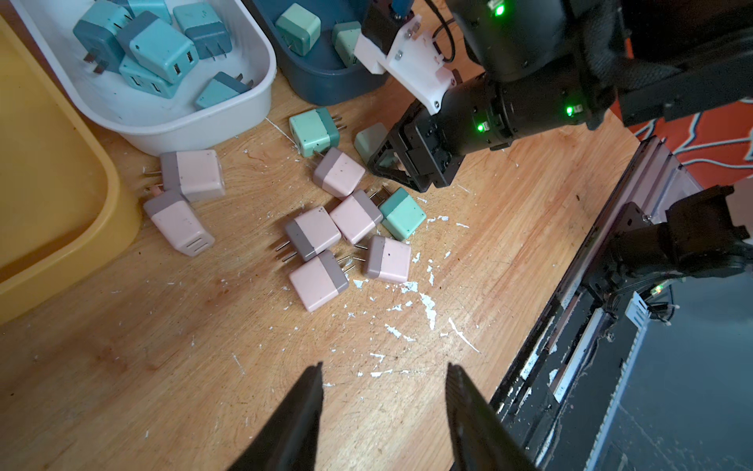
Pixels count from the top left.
Query: Measuring each object's horizontal distance from the right edge of the image, which is closer, the mint green plug located at (x=404, y=214) or the light blue plug located at (x=139, y=77)?
Result: the mint green plug
Query: Is it false that the light blue plug located at (x=139, y=77) sits left of the photo's centre?
Result: no
